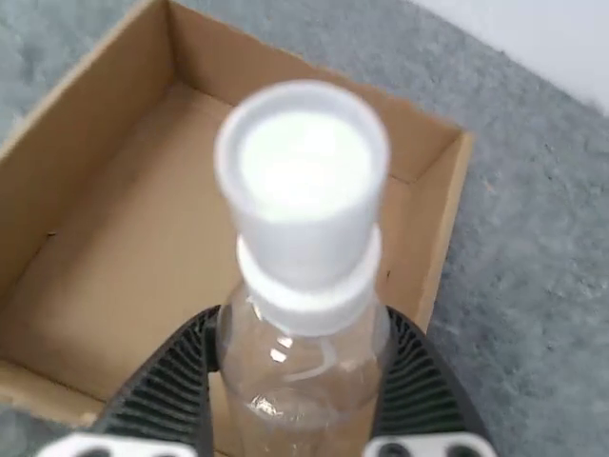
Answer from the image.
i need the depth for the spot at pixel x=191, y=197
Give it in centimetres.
20.6
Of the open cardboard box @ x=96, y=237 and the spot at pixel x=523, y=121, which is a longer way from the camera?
spot at pixel x=523, y=121
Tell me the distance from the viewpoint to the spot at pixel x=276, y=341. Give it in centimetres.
9.3
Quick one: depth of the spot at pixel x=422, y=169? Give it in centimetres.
22.2
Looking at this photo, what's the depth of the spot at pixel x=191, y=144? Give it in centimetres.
21.9
